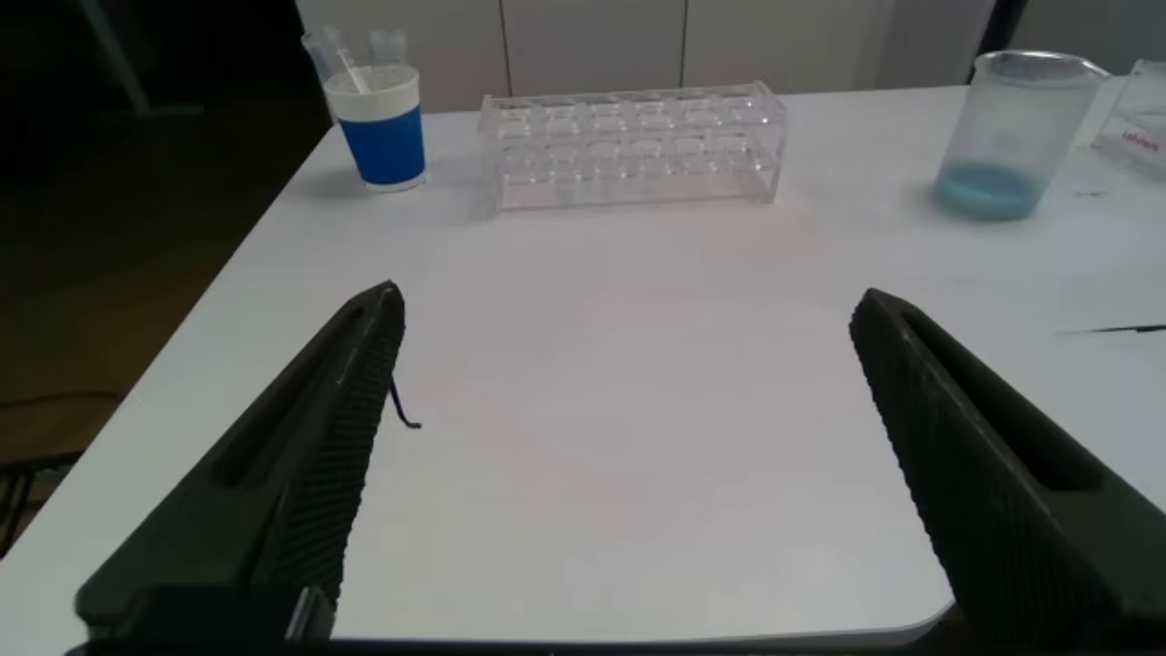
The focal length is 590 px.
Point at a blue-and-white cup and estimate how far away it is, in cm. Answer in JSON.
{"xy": [378, 115], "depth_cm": 47.7}
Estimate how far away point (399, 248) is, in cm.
45.4
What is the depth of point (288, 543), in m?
0.071
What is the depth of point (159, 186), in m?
2.249
